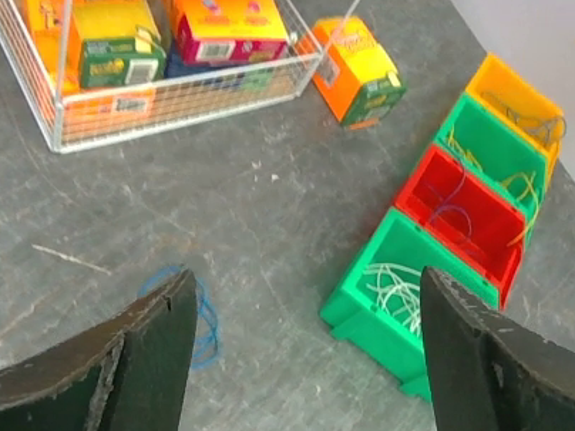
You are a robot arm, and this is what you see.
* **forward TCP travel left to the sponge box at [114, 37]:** 35.4cm
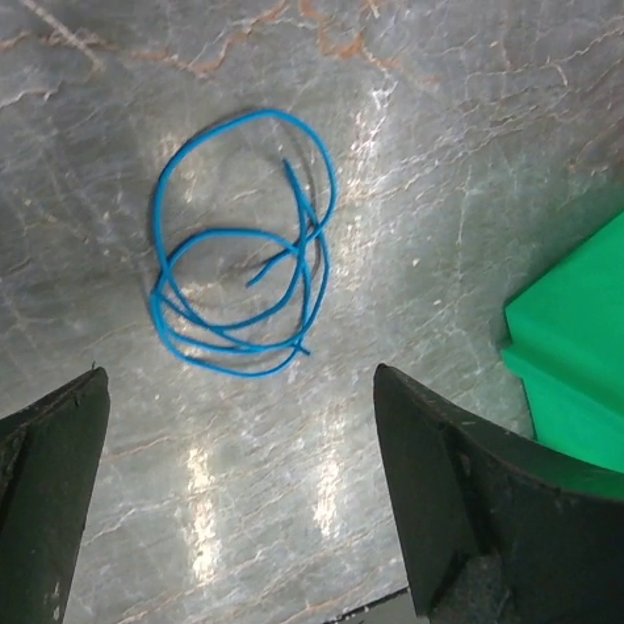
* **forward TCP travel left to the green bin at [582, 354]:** 3.8cm
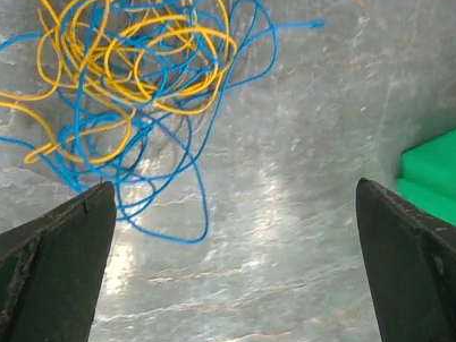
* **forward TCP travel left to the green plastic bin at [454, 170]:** 11.2cm
